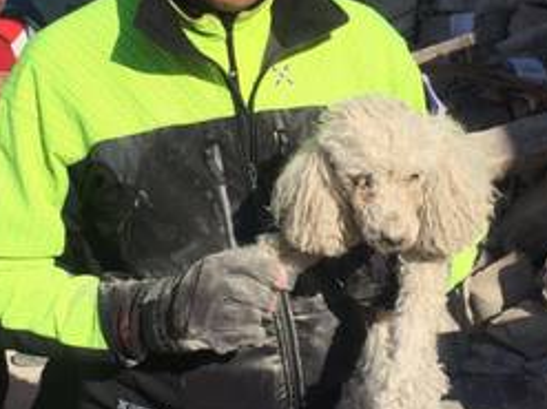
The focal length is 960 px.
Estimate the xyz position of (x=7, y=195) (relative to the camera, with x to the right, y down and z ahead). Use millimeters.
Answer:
(-564, -21, 2080)

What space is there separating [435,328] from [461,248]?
212 mm

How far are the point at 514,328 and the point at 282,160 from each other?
413 centimetres

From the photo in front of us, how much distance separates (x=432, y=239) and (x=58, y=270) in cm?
81

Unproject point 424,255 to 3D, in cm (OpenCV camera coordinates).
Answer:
(32, 11, 201)

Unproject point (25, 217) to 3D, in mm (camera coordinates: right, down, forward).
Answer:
(-523, 26, 2068)

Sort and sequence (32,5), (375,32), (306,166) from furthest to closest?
(32,5) > (375,32) > (306,166)

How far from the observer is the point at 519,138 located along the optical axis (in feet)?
21.2

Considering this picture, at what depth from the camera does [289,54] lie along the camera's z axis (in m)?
2.12

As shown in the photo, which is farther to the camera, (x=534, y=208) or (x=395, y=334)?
(x=534, y=208)

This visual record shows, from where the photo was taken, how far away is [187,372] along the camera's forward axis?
2.13m

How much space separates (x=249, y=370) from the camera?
84.0 inches

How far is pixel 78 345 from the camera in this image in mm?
2004

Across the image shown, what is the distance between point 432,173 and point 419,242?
15 cm

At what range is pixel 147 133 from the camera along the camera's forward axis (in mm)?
2048

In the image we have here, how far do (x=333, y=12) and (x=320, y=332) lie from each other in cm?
74

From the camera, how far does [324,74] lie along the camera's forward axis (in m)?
2.16

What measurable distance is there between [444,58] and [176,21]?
20.3 feet

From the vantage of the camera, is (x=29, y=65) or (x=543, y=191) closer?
(x=29, y=65)

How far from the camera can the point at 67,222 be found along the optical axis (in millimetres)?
2153

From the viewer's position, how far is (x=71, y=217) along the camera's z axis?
2.16 metres

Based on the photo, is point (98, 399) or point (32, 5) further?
point (32, 5)

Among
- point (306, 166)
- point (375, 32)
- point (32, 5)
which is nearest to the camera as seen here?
point (306, 166)
